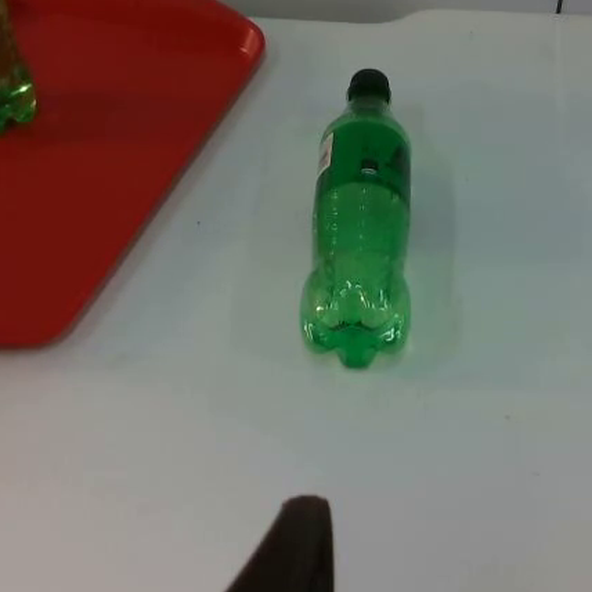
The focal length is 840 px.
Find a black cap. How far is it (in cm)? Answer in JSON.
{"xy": [368, 83], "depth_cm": 59.5}
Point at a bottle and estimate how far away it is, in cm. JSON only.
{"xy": [357, 299], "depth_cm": 45.0}
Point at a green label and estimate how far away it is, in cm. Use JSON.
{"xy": [365, 150], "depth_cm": 51.6}
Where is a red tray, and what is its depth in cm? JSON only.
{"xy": [141, 62], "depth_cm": 67.7}
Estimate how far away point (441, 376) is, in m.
0.48
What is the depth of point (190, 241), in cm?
55.2
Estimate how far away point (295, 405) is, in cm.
46.7
